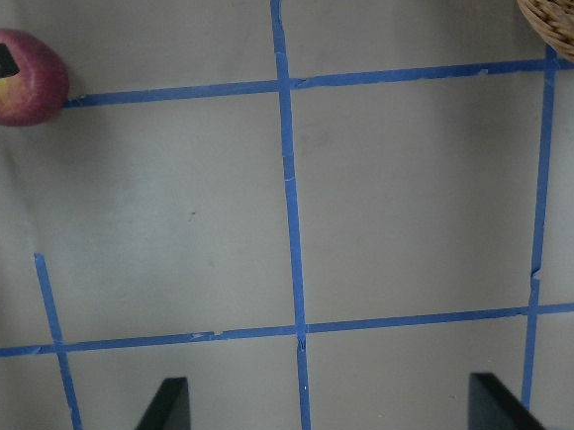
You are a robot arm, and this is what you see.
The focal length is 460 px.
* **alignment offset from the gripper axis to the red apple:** Left by 21.5 centimetres and up by 13.0 centimetres.
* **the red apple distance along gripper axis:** 19.7 centimetres.
